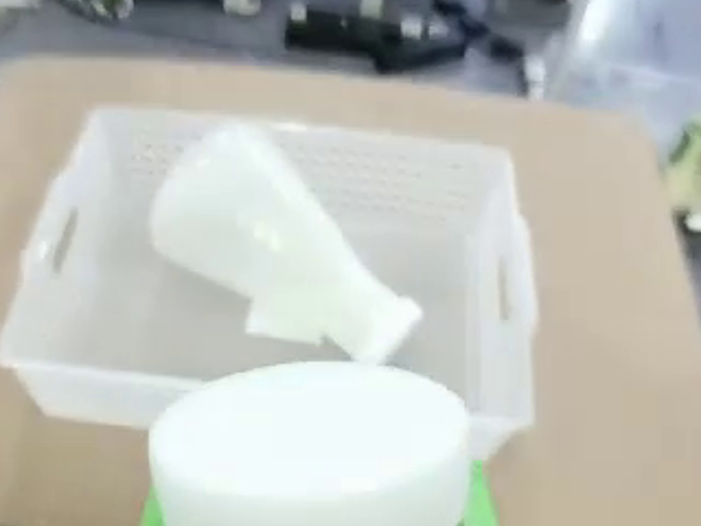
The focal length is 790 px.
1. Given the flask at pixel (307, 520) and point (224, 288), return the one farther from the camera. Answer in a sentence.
Point (224, 288) sits farther back.
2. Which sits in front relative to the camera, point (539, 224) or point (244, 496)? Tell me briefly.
Point (244, 496), I think.
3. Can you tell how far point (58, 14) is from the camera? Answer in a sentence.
The camera is 2222 mm from point (58, 14).
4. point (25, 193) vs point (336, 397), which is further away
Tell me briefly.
Probably point (25, 193).
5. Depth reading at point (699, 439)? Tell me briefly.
Close to 489 mm.
